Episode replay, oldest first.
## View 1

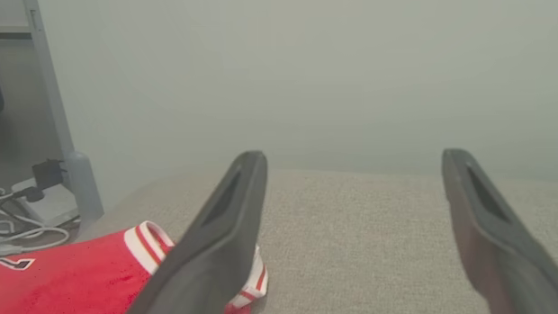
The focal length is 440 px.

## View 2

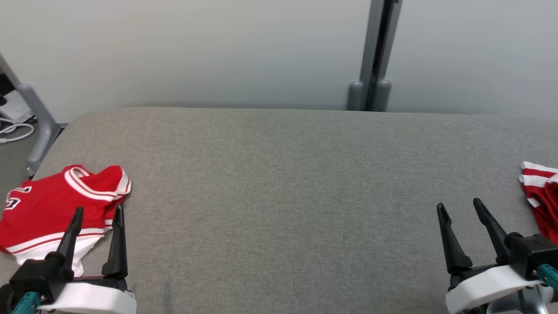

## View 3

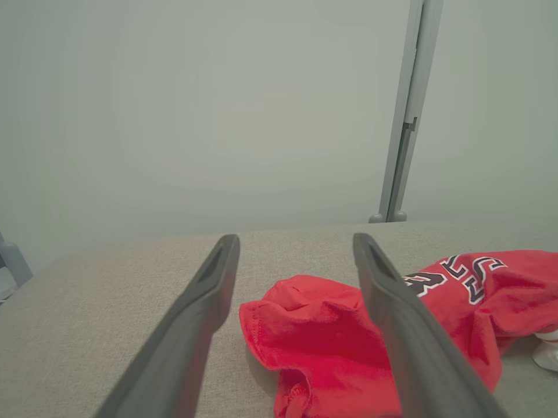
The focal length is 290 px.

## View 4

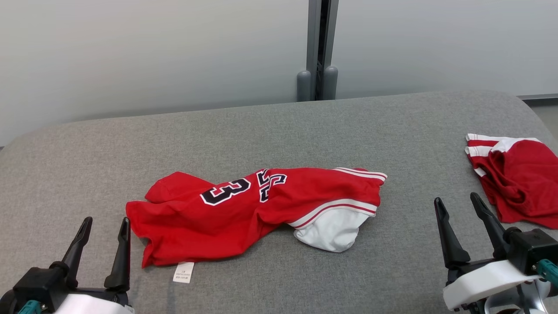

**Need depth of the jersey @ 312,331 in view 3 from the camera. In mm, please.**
The depth is 225 millimetres.

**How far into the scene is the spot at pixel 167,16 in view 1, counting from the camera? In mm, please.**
Estimated at 765 millimetres.

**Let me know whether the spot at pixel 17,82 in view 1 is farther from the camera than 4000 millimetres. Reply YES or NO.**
NO

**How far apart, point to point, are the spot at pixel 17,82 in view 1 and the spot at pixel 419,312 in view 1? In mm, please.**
About 2522 millimetres.

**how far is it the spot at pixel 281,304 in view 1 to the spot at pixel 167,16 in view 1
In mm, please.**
approx 579 millimetres

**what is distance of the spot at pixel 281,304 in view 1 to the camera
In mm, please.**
I'd say 336 millimetres.

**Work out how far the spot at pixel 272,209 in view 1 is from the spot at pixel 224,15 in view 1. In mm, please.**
Roughly 411 millimetres in a straight line.

